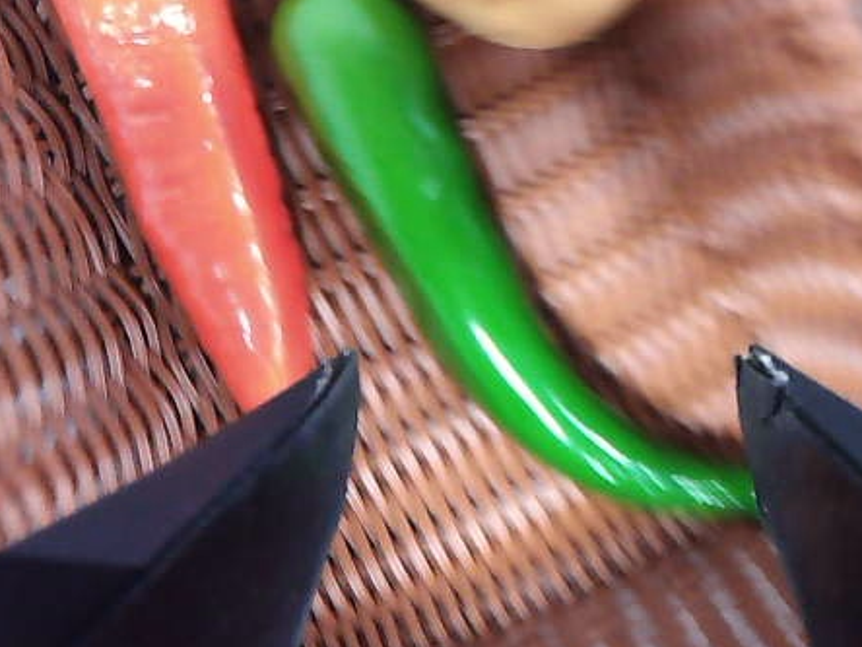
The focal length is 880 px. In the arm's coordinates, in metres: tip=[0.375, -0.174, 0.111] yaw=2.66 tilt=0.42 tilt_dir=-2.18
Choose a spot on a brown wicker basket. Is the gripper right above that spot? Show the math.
Brown wicker basket: pixel (713, 179)
Going straight down, the gripper lands at: (536, 340)
Gap right in the picture ≈ 0.044 m
Gap up in the picture ≈ 0.037 m
Picture right, in the arm's axes = (cos(yaw), sin(yaw)) = (cos(2.66), sin(2.66)) = (-0.886, 0.463)
Picture up, in the arm's axes = (-sin(yaw), cos(yaw)) = (-0.463, -0.886)
Move = gap right * picture right + gap up * picture up = 0.044 * (-0.886, 0.463) + 0.037 * (-0.463, -0.886) = (-0.056, -0.012) m
Goal = tip + move = (0.375, -0.174) + (-0.056, -0.012) = (0.319, -0.186) m
Length of the move = sqrt((-0.056)^2 + (-0.012)^2) = 0.057 m
Lined up (within 0.02 m)? 0.057 >= 0.02, so no
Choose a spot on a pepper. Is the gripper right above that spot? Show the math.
Pepper: pixel (354, 59)
Going straight down, the gripper lands at: (536, 340)
Gap right in the picture ≈ -0.039 m
Gap up in the picture ≈ 0.061 m
Picture right, in the arm's axes = (cos(yaw), sin(yaw)) = (cos(2.66), sin(2.66)) = (-0.886, 0.463)
Picture up, in the arm's axes = (-sin(yaw), cos(yaw)) = (-0.463, -0.886)
Move = gap right * picture right + gap up * picture up = -0.039 * (-0.886, 0.463) + 0.061 * (-0.463, -0.886) = (0.006, -0.072) m
Goal = tip + move = (0.375, -0.174) + (0.006, -0.072) = (0.381, -0.246) m
Length of the move = sqrt(0.006^2 + (-0.072)^2) = 0.072 m
Lined up (within 0.02 m)? 0.072 >= 0.02, so no
